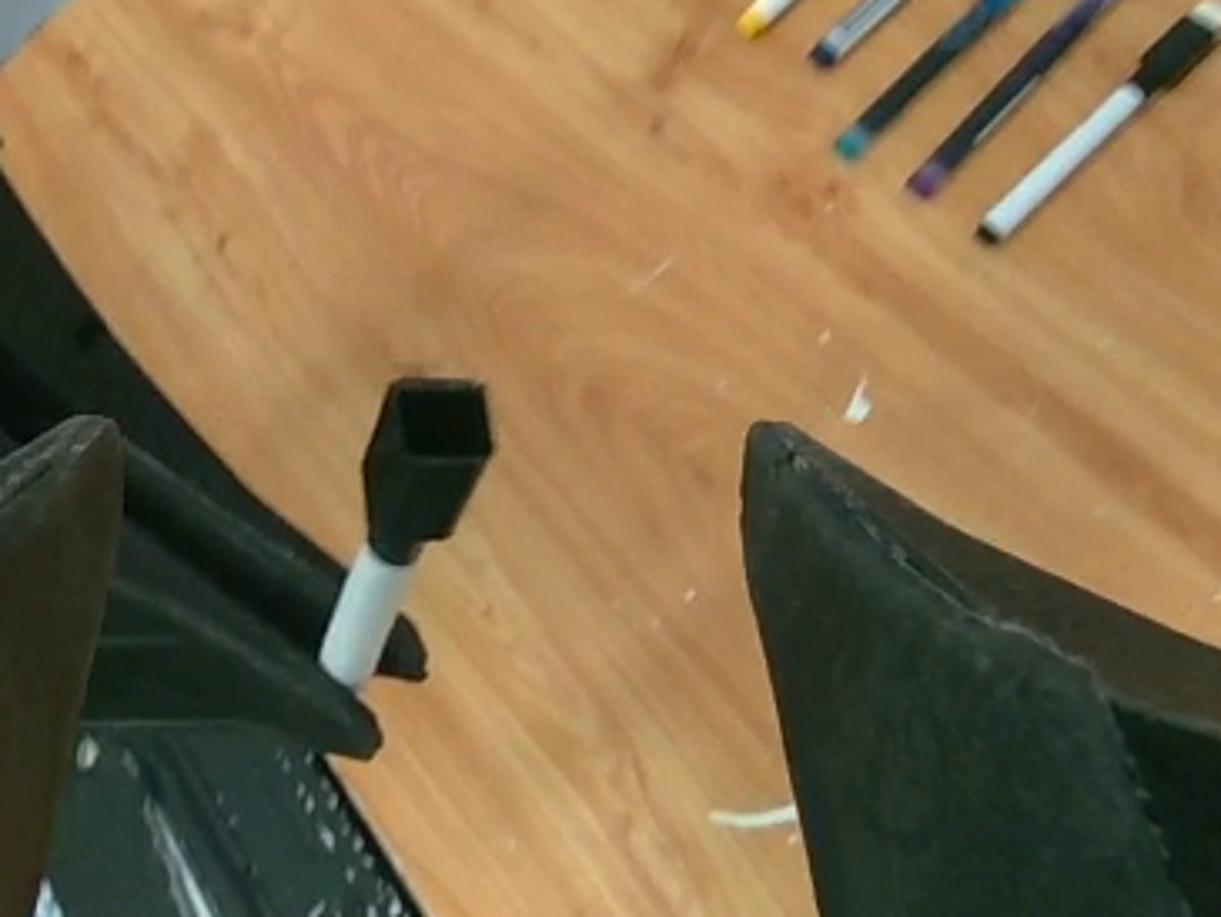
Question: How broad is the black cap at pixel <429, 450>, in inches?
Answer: Approximately 0.5 inches.

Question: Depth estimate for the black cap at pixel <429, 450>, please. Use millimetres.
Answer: Approximately 163 millimetres.

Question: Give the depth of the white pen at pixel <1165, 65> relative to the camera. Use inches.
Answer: It's 17.2 inches away.

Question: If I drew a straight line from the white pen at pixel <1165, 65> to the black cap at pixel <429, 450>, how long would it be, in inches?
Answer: Best guess: 15.0 inches.

